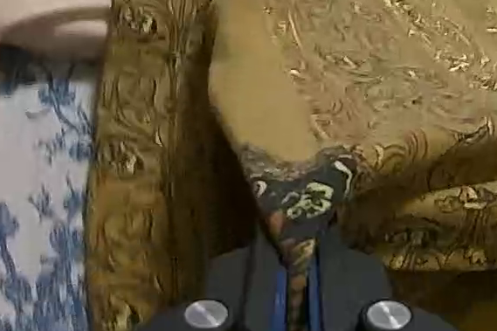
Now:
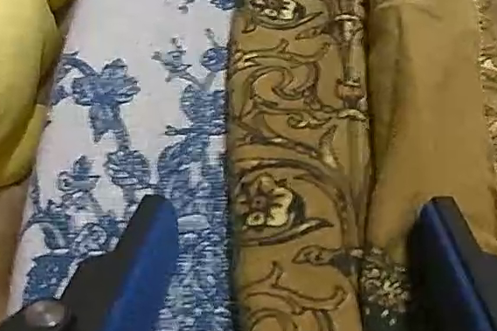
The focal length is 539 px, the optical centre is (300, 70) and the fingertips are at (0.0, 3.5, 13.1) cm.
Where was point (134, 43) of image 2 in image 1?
[13, 187]
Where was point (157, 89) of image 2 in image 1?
[32, 227]
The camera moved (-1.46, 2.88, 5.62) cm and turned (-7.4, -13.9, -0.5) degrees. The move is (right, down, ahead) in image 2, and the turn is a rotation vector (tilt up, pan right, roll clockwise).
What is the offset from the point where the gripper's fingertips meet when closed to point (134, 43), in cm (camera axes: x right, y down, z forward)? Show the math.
Match in image 1: (13, 187)
Lens distortion: too large to triangulate
Depth by eye ≈ 16.2 cm
Right of the camera ≈ -5.2 cm
Down from the camera ≈ -0.8 cm
From the fingertips = (right, down, depth) - fingertips = (-5.2, -0.8, 16.2) - (0.0, 3.5, 13.1) = (-5.2, -4.3, 3.1) cm
If I closed now, would that point be between the fingertips? no
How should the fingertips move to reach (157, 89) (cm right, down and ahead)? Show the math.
Match in image 1: (32, 227)
Lens distortion: too large to triangulate
Depth by eye ≈ 15.1 cm
Right of the camera = (x - centre x) × depth / focal length = (157 - 300) × 15.1 / 539 = -4.0 cm
Down from the camera = (y - centre y) × depth / focal length = (89 - 70) × 15.1 / 539 = 0.5 cm
From the fingertips = (right, down, depth) - fingertips = (-4.0, 0.5, 15.1) - (0.0, 3.5, 13.1) = (-4.0, -3.0, 2.0) cm
If I closed now, would that point be between the fingertips? no
